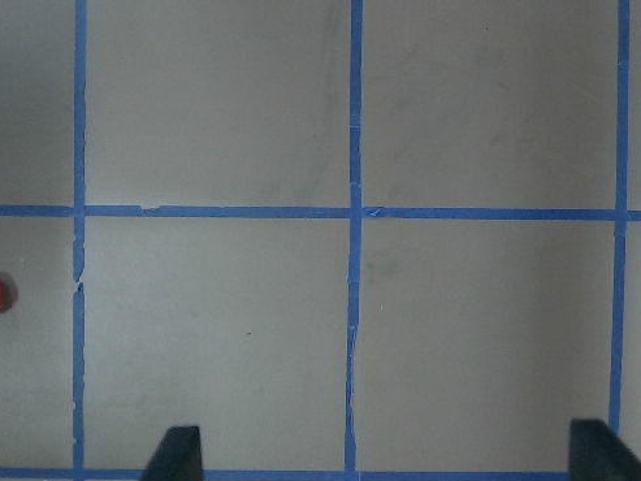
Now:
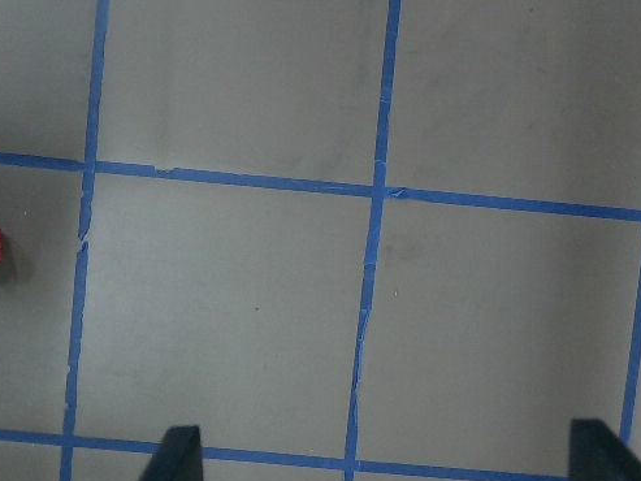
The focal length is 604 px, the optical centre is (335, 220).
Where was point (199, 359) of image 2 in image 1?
[198, 386]
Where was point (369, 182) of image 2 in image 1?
[347, 204]
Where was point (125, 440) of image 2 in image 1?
[133, 469]
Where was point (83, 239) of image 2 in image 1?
[79, 281]
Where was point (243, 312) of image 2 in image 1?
[236, 338]
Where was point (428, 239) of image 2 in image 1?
[407, 254]
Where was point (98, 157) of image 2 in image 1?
[86, 202]
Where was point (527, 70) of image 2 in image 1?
[488, 86]
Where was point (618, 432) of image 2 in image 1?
[610, 426]
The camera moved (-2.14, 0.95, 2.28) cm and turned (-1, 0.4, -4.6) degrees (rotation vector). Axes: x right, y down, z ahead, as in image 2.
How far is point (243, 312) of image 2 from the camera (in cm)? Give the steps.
Same point in image 1: (236, 338)
Lens distortion: small
With the camera's turn undone = (236, 338) rotated by (1, -0.4, 4.6) degrees = (223, 319)
Parallax in x = 223 - 243 = -20 px
Pixels from centre = 223 - 335 = -112 px
Depth = (focal length * move right - pixels from centre * move ahead) / parallax = (604 * (-2.14) - (-112) * 2.28) / (-20) = (-1292.56 - (-255.36)) / (-20) = -1037.2 / (-20) = 51.9 cm
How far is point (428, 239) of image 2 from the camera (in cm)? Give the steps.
Same point in image 1: (407, 254)
Lens distortion: small
With the camera's turn undone = (407, 254) rotated by (1, -0.4, 4.6) degrees = (400, 249)
Parallax in x = 400 - 428 = -28 px
Pixels from centre = 400 - 335 = 65 px
Depth = (focal length * move right - pixels from centre * move ahead) / parallax = (604 * (-2.14) - 65 * 2.28) / (-28) = (-1292.56 - 148.2) / (-28) = -1440.76 / (-28) = 51.5 cm
